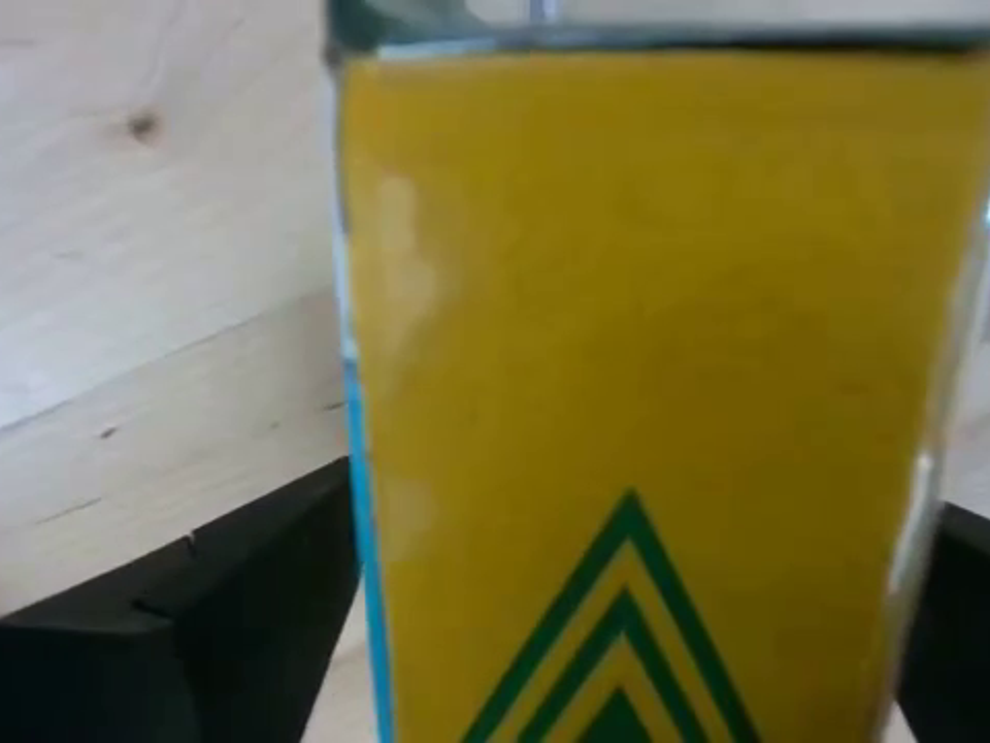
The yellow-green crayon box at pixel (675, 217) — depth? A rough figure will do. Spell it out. Six centimetres
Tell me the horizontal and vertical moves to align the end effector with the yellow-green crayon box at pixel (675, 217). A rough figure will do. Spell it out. Right by zero centimetres, then up by five centimetres
